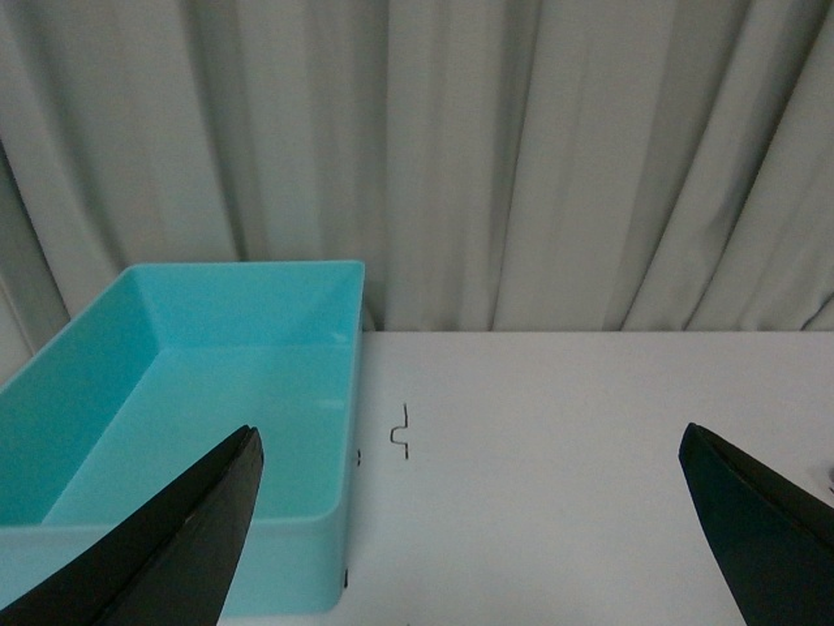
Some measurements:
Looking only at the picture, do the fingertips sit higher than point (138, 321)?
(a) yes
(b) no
b
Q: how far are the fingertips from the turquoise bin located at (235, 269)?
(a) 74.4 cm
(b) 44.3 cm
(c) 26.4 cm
b
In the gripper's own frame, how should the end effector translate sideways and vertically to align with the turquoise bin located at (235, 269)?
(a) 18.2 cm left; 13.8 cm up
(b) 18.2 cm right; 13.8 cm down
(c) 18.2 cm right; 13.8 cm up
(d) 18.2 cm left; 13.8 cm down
d
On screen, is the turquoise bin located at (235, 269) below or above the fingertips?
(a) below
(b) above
b
